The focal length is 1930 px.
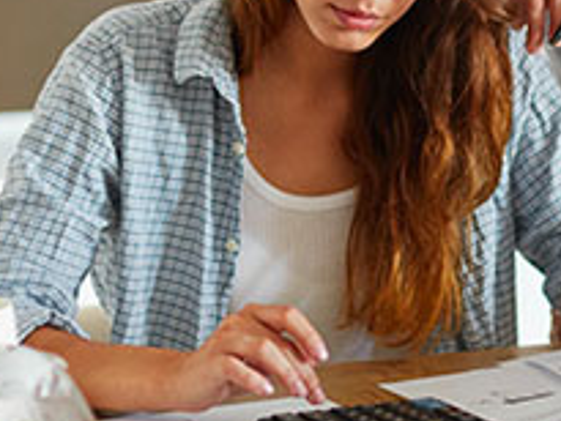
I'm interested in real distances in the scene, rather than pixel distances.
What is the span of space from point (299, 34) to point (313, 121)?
0.31 feet

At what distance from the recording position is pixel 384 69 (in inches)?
79.9

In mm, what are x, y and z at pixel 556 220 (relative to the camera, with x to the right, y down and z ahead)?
(289, 10, 2006)

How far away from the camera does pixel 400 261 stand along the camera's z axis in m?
1.94

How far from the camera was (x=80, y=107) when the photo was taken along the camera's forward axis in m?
1.86

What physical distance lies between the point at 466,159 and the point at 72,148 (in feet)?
1.35

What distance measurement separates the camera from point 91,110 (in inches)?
73.4

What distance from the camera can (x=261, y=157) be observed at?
6.53ft

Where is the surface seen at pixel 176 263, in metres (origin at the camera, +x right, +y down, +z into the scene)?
(-0.10, 0.05, 1.96)

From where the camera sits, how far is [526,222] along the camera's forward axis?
2.04m

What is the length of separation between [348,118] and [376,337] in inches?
9.1

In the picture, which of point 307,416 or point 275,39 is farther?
point 275,39

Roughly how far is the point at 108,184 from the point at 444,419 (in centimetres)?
54

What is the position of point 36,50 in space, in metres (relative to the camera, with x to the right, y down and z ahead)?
(-0.49, -0.32, 3.89)

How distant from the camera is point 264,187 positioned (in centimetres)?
198

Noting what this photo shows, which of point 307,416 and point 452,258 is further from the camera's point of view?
point 452,258

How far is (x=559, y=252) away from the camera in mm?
1991

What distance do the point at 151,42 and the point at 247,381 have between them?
541 millimetres

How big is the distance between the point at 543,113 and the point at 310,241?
285 mm

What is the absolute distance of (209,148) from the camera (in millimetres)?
1942
